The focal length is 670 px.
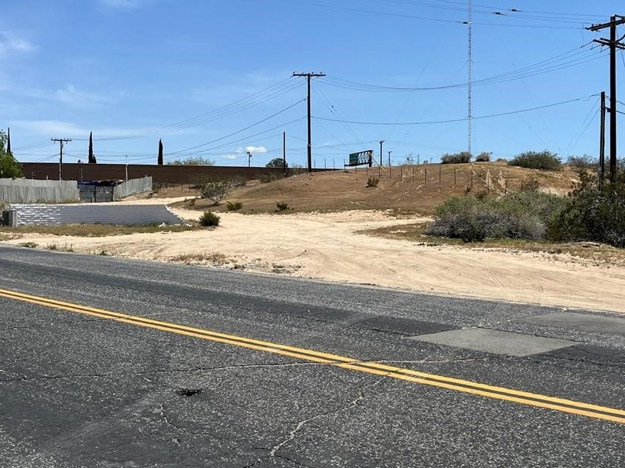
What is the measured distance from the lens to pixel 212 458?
4.69 metres

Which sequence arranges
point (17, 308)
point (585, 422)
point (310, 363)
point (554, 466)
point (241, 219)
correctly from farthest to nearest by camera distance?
point (241, 219) → point (17, 308) → point (310, 363) → point (585, 422) → point (554, 466)

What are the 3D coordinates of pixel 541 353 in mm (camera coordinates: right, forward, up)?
(2627, 7751, -1370)

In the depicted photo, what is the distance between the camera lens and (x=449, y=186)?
5801cm

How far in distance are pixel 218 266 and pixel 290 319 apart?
33.5 feet

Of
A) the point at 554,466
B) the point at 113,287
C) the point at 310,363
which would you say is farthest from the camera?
the point at 113,287

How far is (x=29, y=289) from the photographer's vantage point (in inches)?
515

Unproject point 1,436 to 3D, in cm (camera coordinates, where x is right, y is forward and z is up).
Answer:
(-241, 518, -157)

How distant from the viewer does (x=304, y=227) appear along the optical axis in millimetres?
38684

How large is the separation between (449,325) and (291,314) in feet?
8.02

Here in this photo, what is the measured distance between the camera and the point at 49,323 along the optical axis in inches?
378

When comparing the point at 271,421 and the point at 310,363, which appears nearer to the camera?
the point at 271,421

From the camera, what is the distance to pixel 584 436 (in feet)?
16.5

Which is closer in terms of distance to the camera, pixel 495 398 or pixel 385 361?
pixel 495 398

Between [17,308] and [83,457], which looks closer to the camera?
[83,457]

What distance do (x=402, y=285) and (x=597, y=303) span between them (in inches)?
177

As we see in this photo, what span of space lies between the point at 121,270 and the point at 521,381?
1332 centimetres

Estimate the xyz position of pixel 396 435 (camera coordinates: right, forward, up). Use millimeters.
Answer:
(627, 5076, -1514)

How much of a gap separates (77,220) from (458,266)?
27.7 metres

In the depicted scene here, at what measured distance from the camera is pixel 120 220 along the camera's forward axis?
3828cm

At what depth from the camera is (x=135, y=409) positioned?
18.9ft

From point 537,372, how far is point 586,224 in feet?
63.3

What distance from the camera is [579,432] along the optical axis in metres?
5.11
